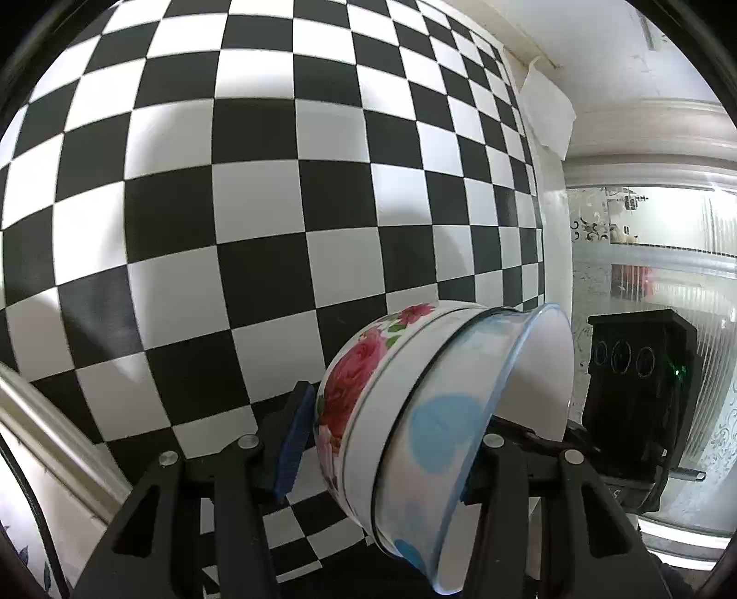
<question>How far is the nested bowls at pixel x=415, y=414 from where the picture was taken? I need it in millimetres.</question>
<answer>about 75 mm</answer>
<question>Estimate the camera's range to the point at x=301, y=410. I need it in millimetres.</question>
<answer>about 98 mm</answer>
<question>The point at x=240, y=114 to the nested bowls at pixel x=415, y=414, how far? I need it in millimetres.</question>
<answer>about 149 mm</answer>
